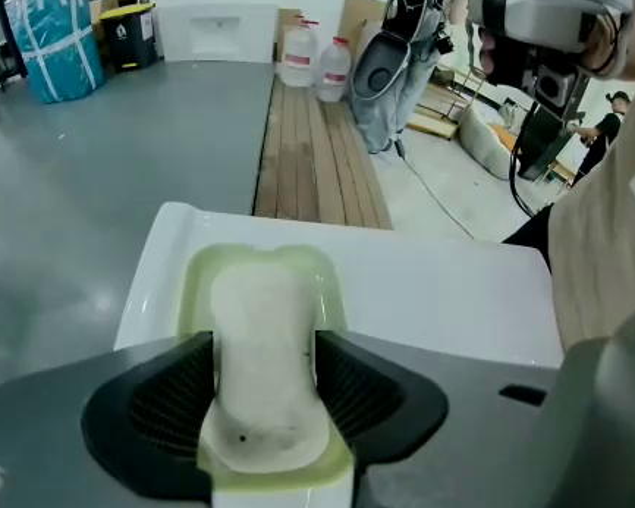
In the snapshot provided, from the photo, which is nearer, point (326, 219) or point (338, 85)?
point (326, 219)

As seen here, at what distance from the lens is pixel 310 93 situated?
4.986 ft

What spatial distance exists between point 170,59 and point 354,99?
5.582ft

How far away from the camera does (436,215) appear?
1495 mm

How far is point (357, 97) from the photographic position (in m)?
1.42

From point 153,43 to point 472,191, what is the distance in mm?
3136

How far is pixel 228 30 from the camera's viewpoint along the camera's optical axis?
46.80 inches

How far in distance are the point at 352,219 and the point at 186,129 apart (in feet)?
3.10

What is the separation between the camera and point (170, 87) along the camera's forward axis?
103.5cm

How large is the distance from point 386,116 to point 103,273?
1.88 metres

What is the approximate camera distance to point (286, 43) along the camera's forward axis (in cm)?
123.7

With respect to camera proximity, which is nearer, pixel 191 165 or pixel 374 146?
pixel 191 165

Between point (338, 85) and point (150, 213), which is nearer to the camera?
point (150, 213)

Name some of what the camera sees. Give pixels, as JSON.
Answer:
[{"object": "white table", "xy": [434, 294]}, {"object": "light green soap dish", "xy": [191, 294]}]

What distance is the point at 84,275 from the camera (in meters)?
0.46

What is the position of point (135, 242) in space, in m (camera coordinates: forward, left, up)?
(0.558, 0.572, 0.021)

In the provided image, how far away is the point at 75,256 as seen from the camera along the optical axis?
0.46 meters

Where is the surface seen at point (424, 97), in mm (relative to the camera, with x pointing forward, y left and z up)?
(1941, -1189, 1564)
